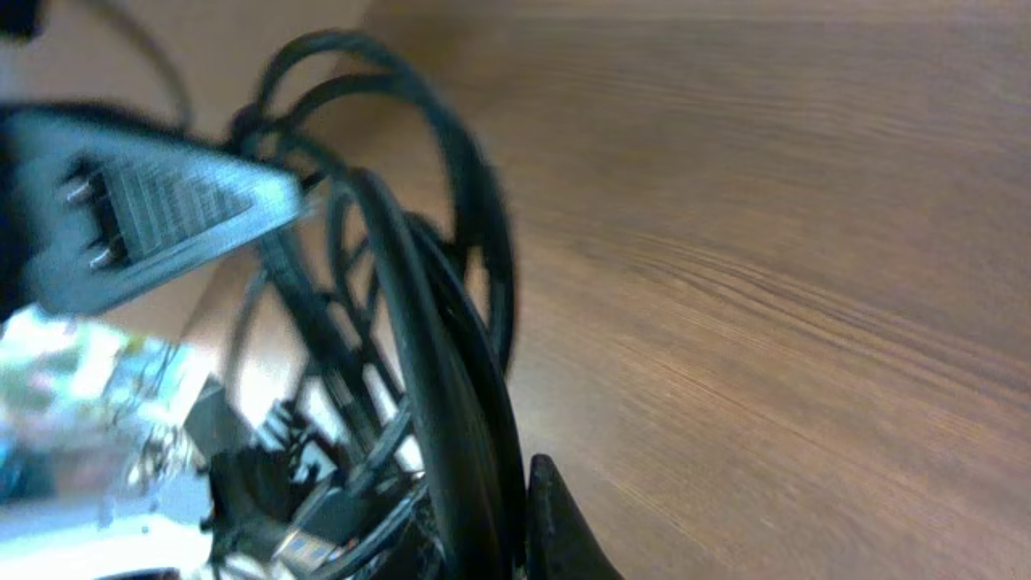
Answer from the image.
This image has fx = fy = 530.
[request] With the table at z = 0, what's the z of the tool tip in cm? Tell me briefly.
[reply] The tips are 34.2 cm up.
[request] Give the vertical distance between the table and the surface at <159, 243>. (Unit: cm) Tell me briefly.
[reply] Its height is 36.0 cm.
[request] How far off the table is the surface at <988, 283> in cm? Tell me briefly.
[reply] Its height is 0.0 cm.
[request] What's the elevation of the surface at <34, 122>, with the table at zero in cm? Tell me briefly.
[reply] It's 39.9 cm up.
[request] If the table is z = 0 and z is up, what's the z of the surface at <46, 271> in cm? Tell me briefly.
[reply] Its height is 37.9 cm.
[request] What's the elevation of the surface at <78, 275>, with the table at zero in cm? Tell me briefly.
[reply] It's 37.3 cm up.
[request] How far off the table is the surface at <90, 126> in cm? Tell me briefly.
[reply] It's 38.9 cm up.
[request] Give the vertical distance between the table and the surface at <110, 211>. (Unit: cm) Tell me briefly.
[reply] It's 37.4 cm up.
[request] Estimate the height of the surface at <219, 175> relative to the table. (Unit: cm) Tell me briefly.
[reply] It's 35.7 cm up.
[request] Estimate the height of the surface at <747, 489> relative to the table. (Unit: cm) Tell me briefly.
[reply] It's 0.0 cm up.
